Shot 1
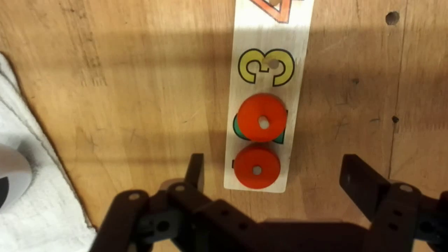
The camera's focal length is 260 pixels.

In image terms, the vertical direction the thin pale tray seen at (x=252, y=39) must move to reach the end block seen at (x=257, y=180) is down.
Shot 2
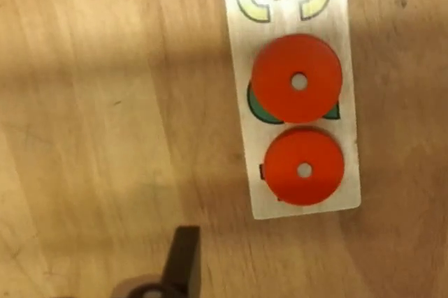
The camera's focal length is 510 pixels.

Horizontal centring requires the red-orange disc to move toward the left.
